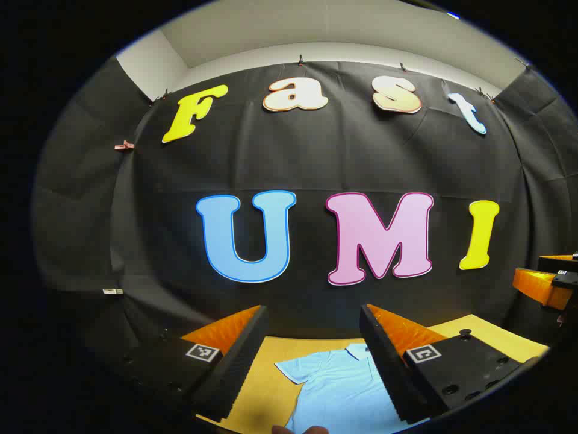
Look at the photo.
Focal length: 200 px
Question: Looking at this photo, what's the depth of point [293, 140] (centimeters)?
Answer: 58.7 centimeters.

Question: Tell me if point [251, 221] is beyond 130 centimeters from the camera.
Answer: Nope.

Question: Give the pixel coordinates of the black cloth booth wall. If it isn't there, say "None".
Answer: [316, 163]

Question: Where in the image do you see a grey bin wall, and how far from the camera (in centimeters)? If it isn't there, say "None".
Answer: None

